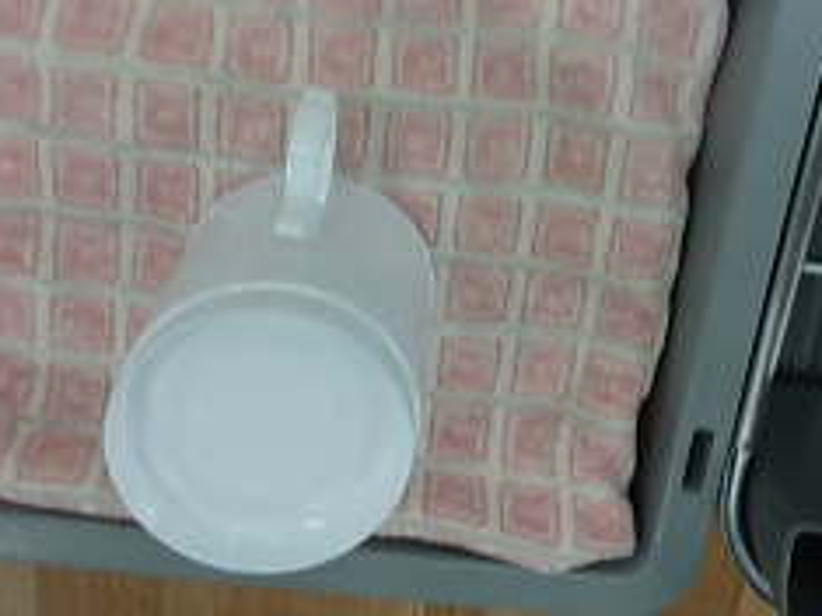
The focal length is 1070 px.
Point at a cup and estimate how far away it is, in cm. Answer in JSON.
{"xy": [260, 425], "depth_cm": 23.4}
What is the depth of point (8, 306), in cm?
30.5
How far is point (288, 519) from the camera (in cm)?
23.8
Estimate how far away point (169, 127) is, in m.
0.288
